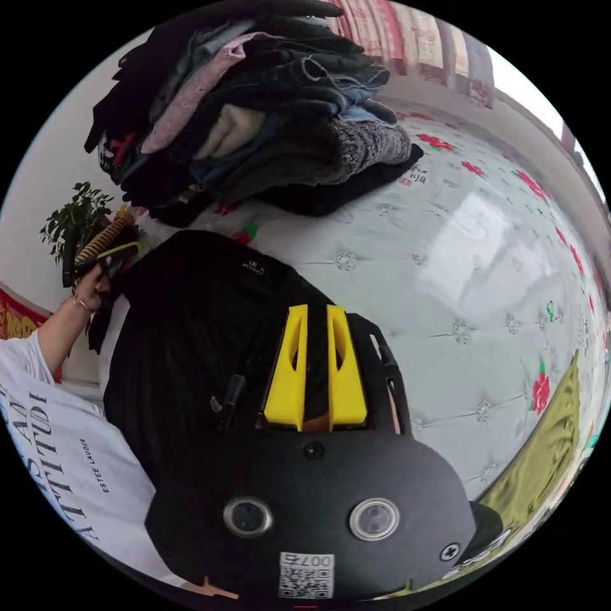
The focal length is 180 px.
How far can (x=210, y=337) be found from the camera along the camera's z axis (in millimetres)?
261

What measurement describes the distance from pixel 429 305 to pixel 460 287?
70 mm

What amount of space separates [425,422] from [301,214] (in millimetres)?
392

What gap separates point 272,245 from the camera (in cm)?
30.7

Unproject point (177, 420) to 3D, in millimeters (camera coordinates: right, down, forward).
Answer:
(-221, 190, 225)

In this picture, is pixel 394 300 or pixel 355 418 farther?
pixel 394 300

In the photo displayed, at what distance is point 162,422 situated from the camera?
0.225m

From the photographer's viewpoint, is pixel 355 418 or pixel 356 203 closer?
pixel 355 418

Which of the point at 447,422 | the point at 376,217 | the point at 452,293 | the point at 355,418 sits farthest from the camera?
the point at 376,217

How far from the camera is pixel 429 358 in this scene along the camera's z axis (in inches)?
7.78

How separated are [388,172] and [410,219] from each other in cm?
11.6

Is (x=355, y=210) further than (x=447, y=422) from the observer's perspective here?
Yes

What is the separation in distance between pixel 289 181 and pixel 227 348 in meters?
0.263

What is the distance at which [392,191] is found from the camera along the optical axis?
0.995 ft

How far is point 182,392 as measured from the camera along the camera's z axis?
240 millimetres

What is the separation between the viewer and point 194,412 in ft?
0.744

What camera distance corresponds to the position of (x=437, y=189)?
288 mm

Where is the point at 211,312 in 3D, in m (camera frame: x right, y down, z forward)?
(-0.156, 0.004, 0.272)

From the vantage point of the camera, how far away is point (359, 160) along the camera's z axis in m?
0.160

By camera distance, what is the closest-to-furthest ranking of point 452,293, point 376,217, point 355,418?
point 355,418
point 452,293
point 376,217

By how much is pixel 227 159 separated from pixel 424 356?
477 mm

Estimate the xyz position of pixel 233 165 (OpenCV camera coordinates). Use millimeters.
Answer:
(-141, -282, 266)

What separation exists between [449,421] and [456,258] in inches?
9.95
